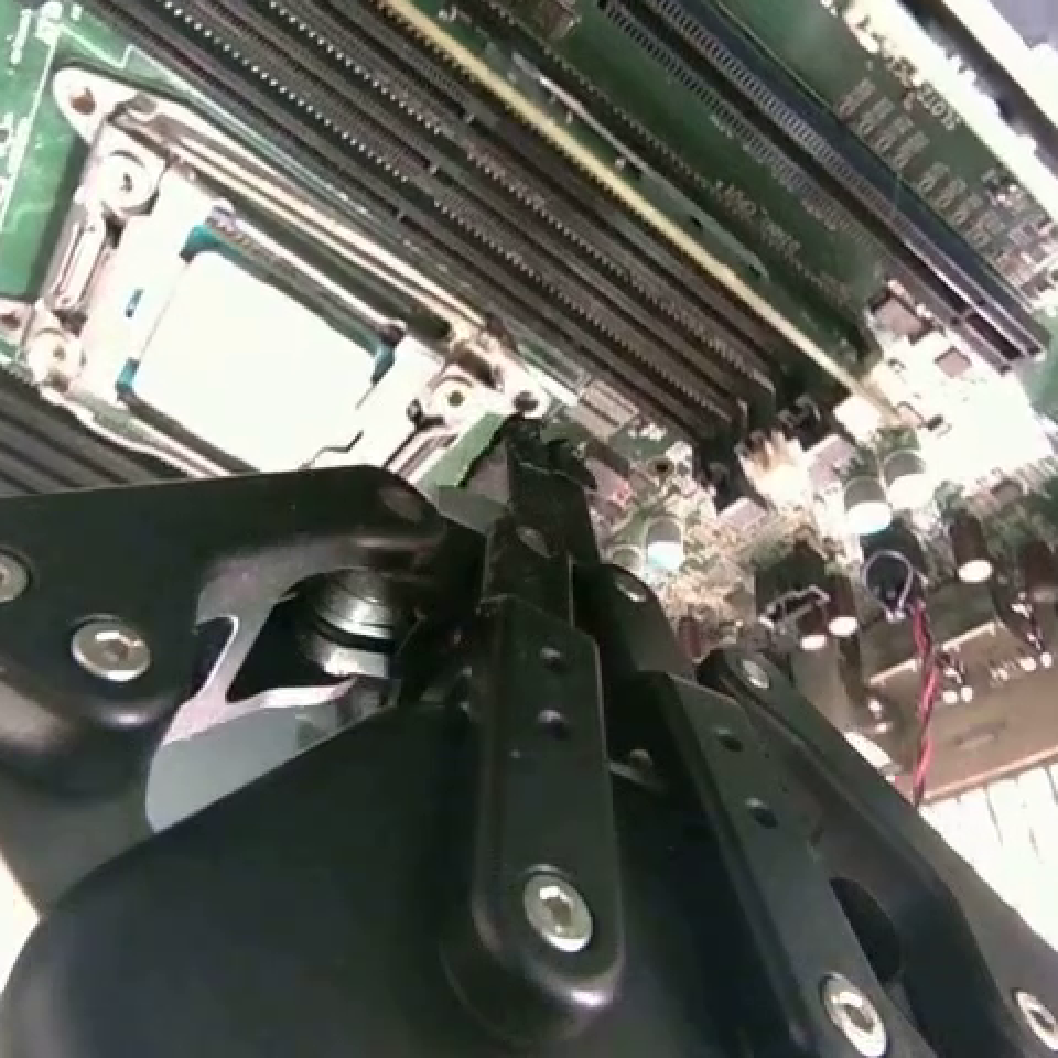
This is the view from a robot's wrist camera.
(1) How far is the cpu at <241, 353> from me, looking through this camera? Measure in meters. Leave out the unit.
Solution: 0.168
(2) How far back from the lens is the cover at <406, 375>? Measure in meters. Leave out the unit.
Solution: 0.167
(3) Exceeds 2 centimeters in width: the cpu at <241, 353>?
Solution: yes
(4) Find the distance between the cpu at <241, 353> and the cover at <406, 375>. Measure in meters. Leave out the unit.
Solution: 0.032
